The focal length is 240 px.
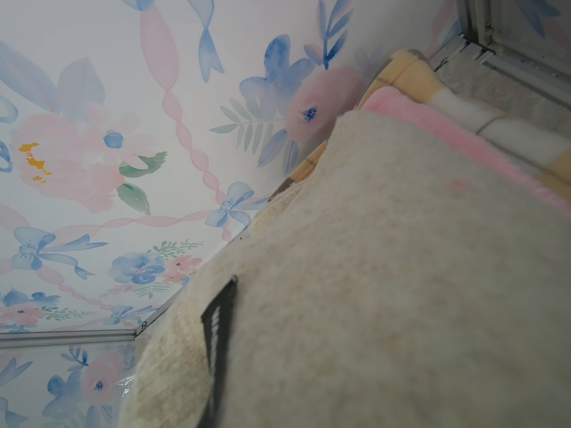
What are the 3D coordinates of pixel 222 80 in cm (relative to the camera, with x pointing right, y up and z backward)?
(-9.5, 18.5, -34.8)

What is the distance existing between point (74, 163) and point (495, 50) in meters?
0.675

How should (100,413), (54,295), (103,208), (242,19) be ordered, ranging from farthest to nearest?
(100,413) > (54,295) > (103,208) > (242,19)

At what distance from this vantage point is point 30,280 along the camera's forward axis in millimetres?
493

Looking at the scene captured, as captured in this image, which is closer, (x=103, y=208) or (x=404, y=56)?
(x=404, y=56)

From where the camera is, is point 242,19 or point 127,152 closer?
point 242,19

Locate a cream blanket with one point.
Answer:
(413, 296)

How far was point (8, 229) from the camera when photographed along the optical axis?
0.387 m

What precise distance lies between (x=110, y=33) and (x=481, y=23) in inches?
20.65

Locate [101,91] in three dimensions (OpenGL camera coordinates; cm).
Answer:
(-24.9, 15.4, -29.7)

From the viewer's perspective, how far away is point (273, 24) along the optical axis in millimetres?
322

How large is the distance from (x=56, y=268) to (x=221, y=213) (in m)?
0.397

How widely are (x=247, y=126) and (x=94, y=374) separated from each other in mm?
896

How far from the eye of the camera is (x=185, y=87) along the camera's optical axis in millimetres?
334

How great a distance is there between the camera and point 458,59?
409 millimetres

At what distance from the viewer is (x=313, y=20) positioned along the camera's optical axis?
338mm

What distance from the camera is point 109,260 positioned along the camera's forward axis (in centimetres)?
53.5

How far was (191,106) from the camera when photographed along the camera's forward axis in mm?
356
